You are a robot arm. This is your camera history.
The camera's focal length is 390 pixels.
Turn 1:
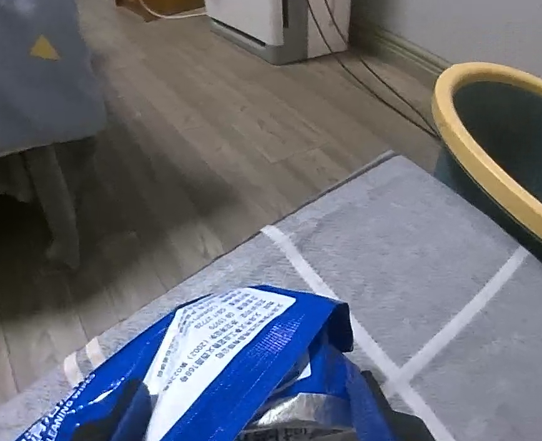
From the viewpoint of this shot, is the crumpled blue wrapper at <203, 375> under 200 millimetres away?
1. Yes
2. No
1. Yes
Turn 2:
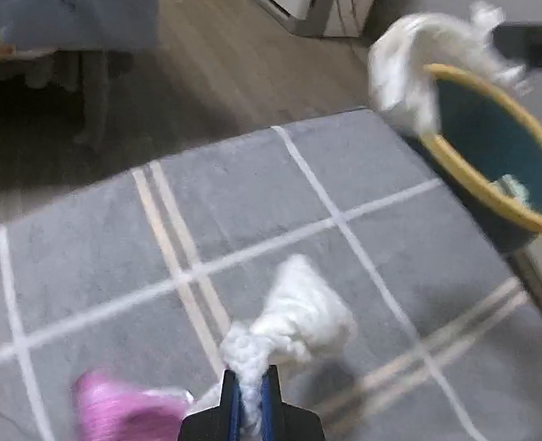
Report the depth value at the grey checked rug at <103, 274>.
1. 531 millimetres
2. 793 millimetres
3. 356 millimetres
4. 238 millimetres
4. 238 millimetres
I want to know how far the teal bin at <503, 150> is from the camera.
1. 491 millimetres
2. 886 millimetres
1. 491 millimetres
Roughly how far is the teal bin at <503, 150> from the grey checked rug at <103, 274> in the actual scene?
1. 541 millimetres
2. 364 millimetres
1. 541 millimetres
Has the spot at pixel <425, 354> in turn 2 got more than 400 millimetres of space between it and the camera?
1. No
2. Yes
1. No
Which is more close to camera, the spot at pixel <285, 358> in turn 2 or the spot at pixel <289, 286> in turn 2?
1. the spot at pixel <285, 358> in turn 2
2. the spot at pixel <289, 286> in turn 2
1. the spot at pixel <285, 358> in turn 2
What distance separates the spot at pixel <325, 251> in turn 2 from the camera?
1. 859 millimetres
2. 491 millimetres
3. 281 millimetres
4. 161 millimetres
3. 281 millimetres
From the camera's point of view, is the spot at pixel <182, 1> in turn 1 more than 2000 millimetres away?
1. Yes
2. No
2. No
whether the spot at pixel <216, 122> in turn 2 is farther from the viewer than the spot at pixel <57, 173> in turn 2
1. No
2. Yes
2. Yes
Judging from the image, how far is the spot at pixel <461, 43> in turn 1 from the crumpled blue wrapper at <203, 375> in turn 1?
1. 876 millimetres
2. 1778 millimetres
1. 876 millimetres
